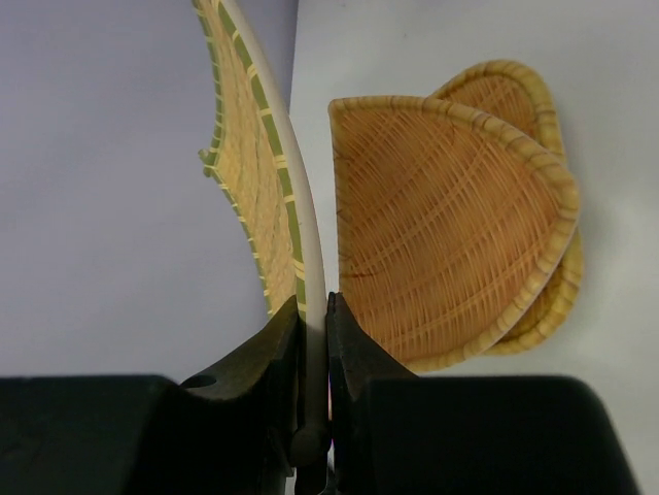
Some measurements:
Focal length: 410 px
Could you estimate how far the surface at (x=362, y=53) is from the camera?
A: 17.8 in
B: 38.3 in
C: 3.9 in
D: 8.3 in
A
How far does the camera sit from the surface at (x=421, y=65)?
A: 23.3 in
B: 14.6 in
B
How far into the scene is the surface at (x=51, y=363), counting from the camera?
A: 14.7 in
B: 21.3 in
B
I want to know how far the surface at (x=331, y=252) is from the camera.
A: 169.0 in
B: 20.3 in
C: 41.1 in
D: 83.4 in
B
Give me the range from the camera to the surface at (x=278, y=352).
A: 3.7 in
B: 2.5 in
A
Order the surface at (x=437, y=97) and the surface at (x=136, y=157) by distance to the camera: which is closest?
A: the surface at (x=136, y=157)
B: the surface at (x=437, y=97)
B
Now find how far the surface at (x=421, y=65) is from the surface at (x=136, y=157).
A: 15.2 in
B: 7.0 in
A
